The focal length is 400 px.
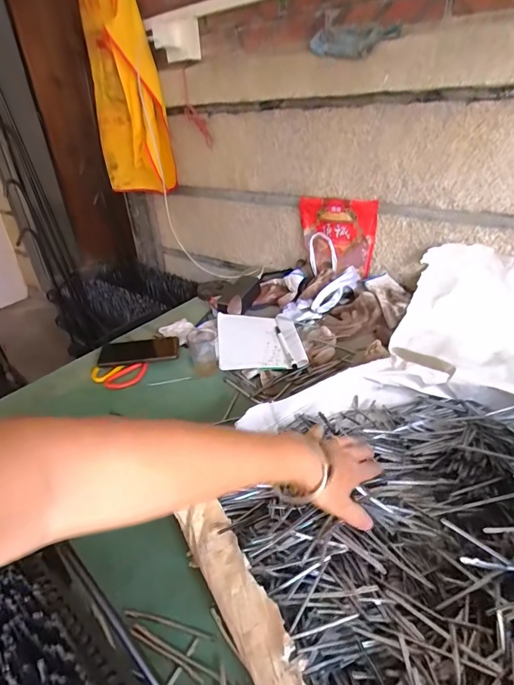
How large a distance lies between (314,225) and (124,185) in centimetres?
66.8

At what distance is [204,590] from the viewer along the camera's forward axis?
432mm

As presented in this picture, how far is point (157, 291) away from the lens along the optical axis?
1421 millimetres

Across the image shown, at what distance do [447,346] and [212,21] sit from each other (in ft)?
3.111

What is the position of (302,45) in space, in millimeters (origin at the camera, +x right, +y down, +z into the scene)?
(98, -638, 851)

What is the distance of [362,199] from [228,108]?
1.473 ft

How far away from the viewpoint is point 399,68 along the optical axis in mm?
768

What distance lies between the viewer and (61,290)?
140.6 cm

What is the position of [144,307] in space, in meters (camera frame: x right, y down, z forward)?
(-0.379, -0.119, 1.338)

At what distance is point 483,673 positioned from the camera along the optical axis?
1.037 ft

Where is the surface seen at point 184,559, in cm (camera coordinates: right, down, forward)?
(-8.4, 25.1, 45.9)

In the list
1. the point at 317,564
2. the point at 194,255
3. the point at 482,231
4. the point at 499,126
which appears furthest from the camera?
the point at 194,255

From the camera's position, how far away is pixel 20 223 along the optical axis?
7.443 ft

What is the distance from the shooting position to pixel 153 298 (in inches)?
55.57

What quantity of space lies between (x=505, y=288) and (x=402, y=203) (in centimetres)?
29.1

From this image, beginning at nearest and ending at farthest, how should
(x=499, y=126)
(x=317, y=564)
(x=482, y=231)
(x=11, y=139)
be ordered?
(x=317, y=564)
(x=499, y=126)
(x=482, y=231)
(x=11, y=139)

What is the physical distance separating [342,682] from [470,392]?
427 mm

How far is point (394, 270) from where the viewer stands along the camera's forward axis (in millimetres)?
998

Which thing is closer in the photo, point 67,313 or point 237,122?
point 237,122

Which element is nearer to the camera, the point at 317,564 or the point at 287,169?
the point at 317,564

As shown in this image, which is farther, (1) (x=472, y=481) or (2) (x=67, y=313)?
(2) (x=67, y=313)

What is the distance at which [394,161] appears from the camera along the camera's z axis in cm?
88.7

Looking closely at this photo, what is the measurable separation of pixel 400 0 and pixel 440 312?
1.959 ft
